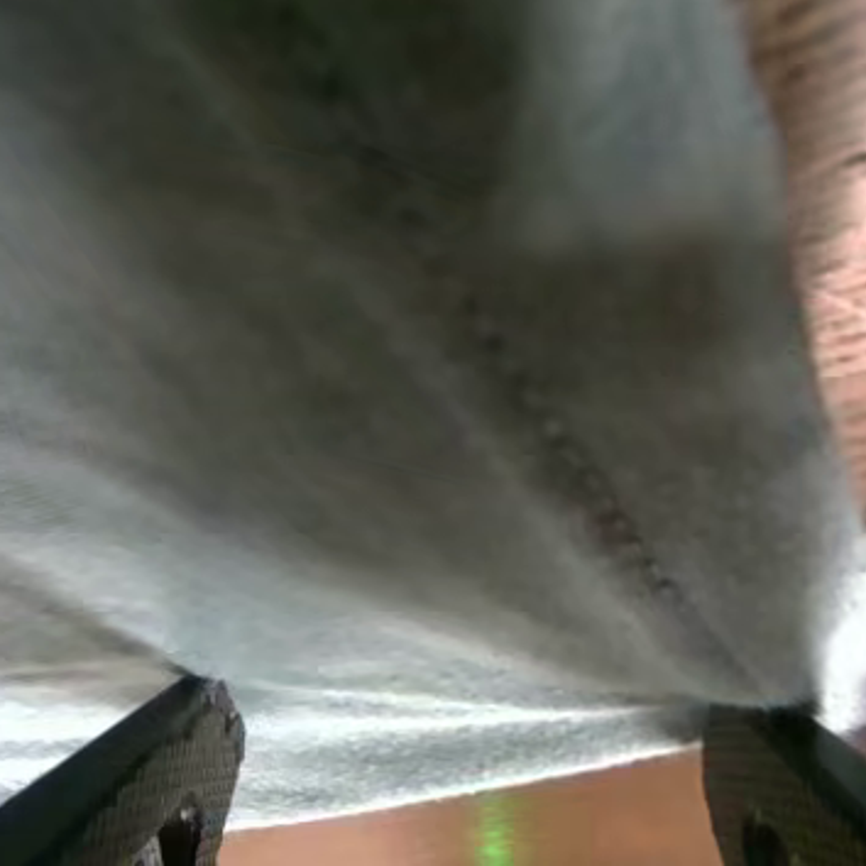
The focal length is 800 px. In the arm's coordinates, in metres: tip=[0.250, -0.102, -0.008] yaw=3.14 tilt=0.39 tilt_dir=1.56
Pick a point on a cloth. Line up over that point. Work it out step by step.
Cloth: pixel (255, 368)
Where the gripper would land: (466, 687)
Offset right in the picture ≈ -0.015 m
Offset up in the picture ≈ 0.053 m
Picture right, in the arm's axes = (cos(yaw), sin(yaw)) = (cos(3.14), sin(3.14)) = (-1.000, 0.002)
Picture up, in the arm's axes = (-sin(yaw), cos(yaw)) = (-0.002, -1.000)
Move = offset right * picture right + offset up * picture up = -0.015 * (-1.000, 0.002) + 0.053 * (-0.002, -1.000) = (0.015, -0.053) m
New position = tip + move = (0.250, -0.102) + (0.015, -0.053) = (0.265, -0.155) m
Length of the move = sqrt(0.015^2 + (-0.053)^2) = 0.055 m
Lined up before the move (within 0.02 m)? 0.055 >= 0.02, so no
